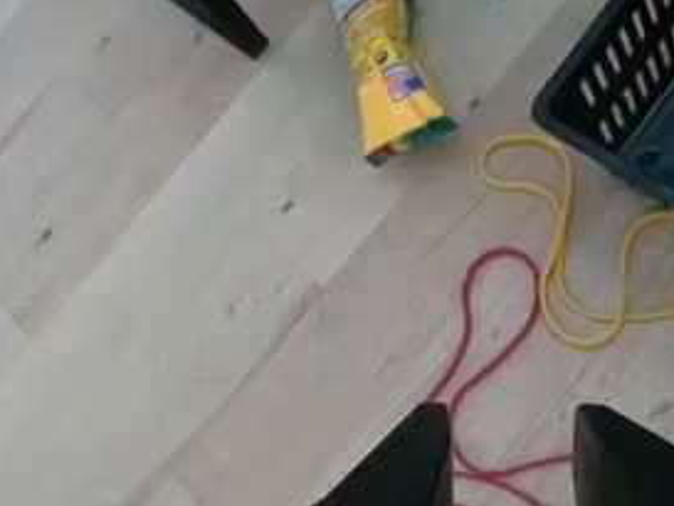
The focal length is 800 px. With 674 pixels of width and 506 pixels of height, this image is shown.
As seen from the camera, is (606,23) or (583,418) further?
(606,23)

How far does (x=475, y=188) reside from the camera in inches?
11.81

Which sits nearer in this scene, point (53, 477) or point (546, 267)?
point (546, 267)

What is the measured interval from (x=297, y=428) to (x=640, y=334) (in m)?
0.129

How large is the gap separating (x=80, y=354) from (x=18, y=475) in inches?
2.17

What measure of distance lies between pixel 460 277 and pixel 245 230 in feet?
0.313

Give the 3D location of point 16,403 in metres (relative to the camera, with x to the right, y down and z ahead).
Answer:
(-0.136, 0.065, 0.356)

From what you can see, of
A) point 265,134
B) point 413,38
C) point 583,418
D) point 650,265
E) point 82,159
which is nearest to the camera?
point 583,418

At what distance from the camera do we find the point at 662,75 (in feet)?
0.894

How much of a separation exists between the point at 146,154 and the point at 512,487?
21.7cm

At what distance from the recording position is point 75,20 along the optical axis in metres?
0.416

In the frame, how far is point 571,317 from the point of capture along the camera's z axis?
27.0cm

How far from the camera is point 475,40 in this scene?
32.0cm

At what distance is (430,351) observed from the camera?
28.7cm

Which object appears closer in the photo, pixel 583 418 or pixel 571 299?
pixel 583 418

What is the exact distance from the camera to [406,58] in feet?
0.974

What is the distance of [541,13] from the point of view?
1.024 ft

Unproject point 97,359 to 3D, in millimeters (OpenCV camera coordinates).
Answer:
(-99, 45, 346)

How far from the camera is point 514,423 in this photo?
0.267 metres

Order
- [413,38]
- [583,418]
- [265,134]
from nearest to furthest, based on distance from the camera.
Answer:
[583,418], [413,38], [265,134]

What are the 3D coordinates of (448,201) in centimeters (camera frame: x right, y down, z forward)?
(4.3, -2.0, 30.3)

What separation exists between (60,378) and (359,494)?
300 mm
